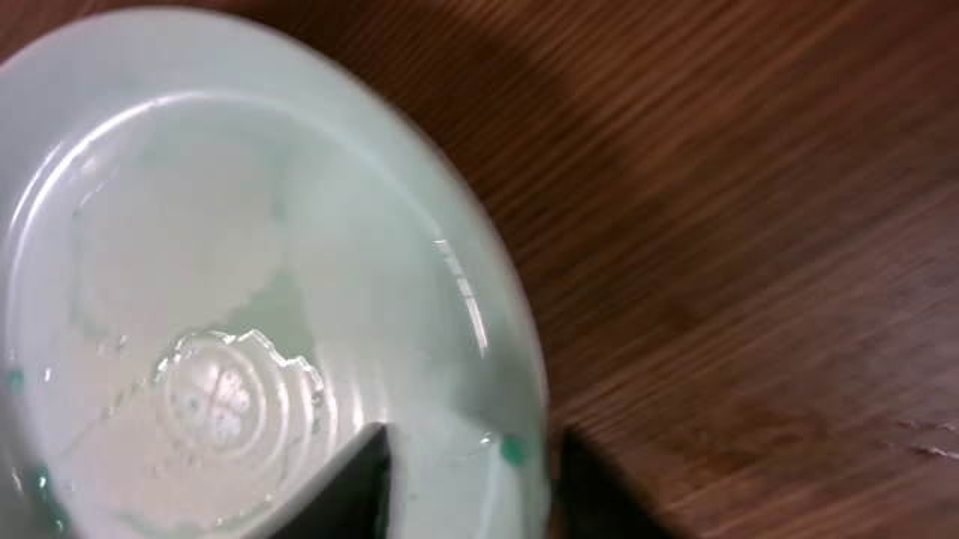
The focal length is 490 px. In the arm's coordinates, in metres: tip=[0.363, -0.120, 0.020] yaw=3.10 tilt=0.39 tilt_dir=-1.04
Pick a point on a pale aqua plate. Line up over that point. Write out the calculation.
Pale aqua plate: at (225, 285)
Going straight down, the gripper lands at: (493, 406)
Offset right in the picture ≈ -0.072 m
Offset up in the picture ≈ 0.027 m
Picture right, in the arm's axes = (cos(yaw), sin(yaw)) = (cos(3.10), sin(3.10)) = (-0.999, 0.042)
Picture up, in the arm's axes = (-sin(yaw), cos(yaw)) = (-0.042, -0.999)
Move = offset right × picture right + offset up × picture up = -0.072 × (-0.999, 0.042) + 0.027 × (-0.042, -0.999) = (0.071, -0.030) m
Goal = tip + move = (0.363, -0.120) + (0.071, -0.030) = (0.434, -0.150) m
Distance to move = √(0.071² + (-0.030)²) = 0.077 m
Lined up before moving (within 0.02 m)? 0.077 ≥ 0.02, so no
